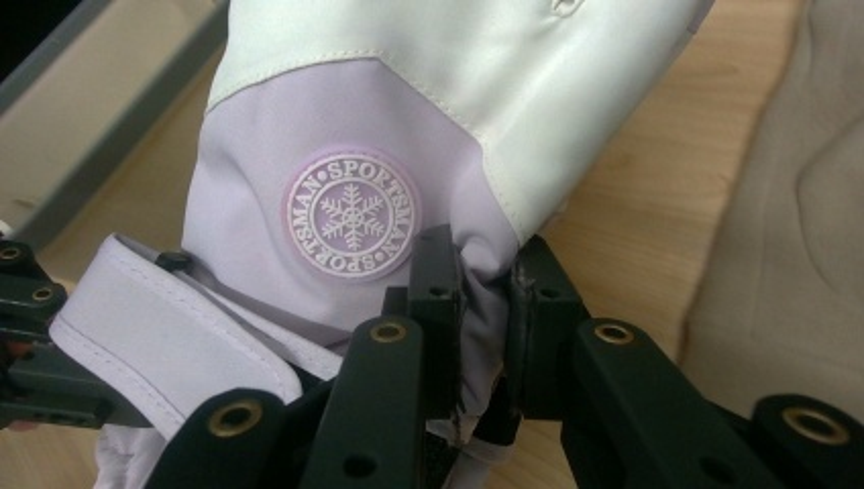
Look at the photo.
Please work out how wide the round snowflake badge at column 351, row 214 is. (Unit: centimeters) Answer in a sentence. The round snowflake badge at column 351, row 214 is roughly 2.6 cm across.
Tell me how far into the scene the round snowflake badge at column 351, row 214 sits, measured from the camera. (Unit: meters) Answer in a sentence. From the lens, the round snowflake badge at column 351, row 214 is about 0.087 m away.
